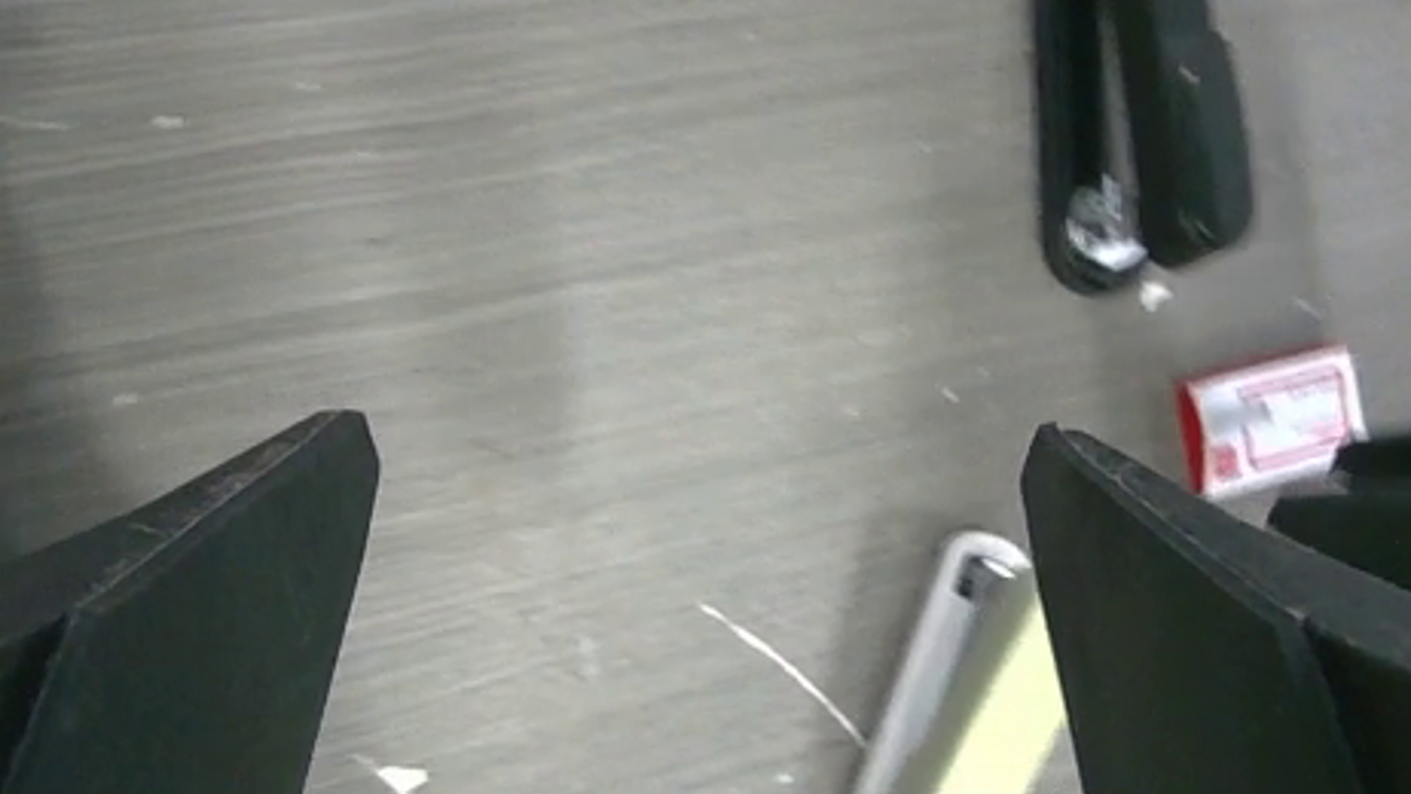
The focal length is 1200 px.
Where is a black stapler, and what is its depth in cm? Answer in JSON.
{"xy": [1143, 154], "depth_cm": 34.8}
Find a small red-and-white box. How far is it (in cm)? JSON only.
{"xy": [1265, 422], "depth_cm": 40.6}
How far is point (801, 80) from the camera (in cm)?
36.5
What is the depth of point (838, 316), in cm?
36.9
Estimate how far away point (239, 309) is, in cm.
31.8
